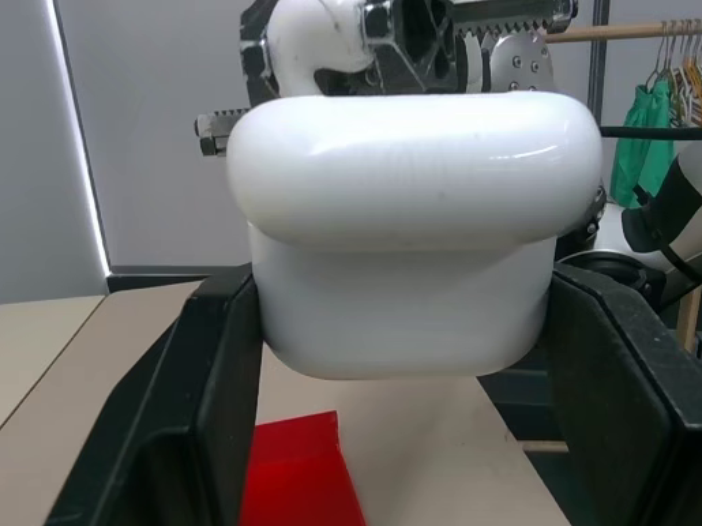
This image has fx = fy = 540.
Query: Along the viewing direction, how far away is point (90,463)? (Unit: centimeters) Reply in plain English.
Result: Point (90,463) is at a depth of 6.0 centimeters.
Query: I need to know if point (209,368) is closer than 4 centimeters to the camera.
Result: nope
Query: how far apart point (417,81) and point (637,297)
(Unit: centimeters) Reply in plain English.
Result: From point (417,81) to point (637,297) it is 5.2 centimeters.
